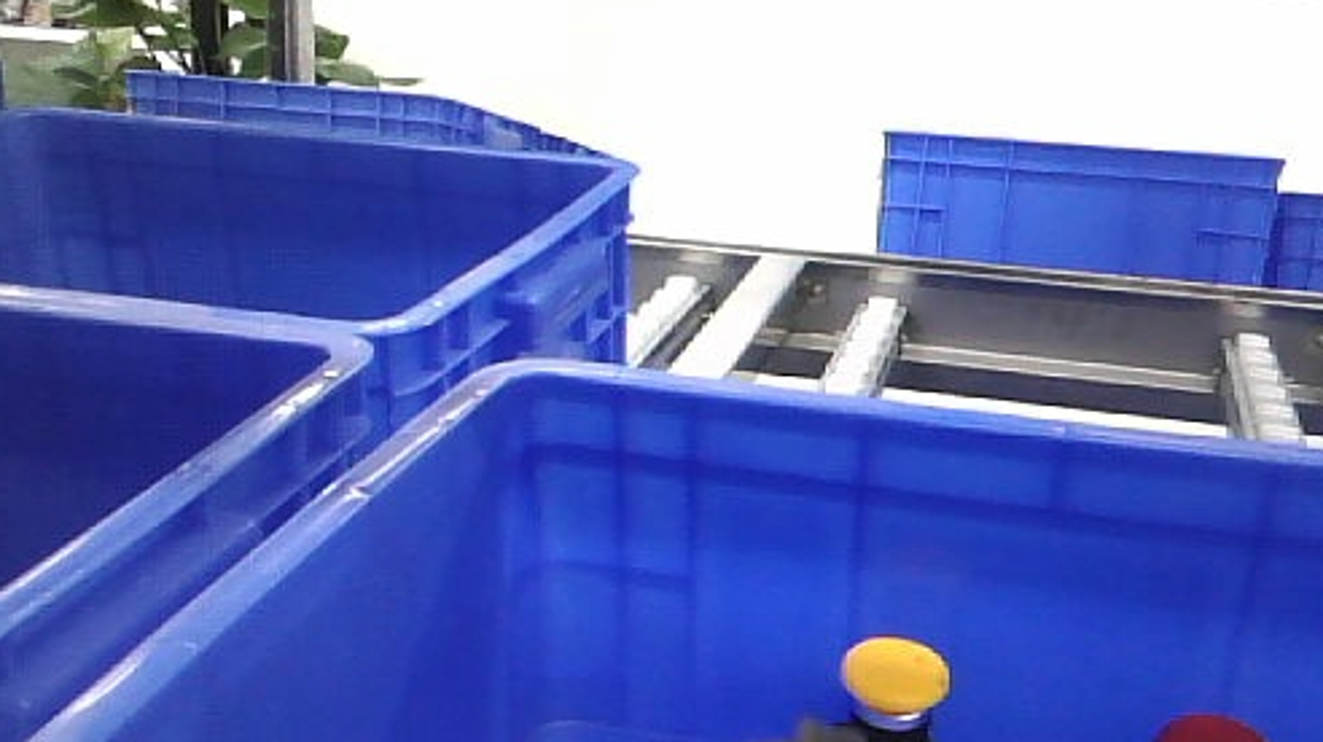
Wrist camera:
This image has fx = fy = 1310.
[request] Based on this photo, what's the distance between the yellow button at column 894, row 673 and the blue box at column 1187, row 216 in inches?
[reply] Roughly 34.7 in
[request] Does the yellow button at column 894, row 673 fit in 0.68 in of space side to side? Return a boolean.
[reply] False
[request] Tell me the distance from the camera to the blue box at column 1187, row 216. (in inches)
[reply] Roughly 47.4 in
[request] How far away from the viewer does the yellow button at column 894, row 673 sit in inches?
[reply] Roughly 17.4 in
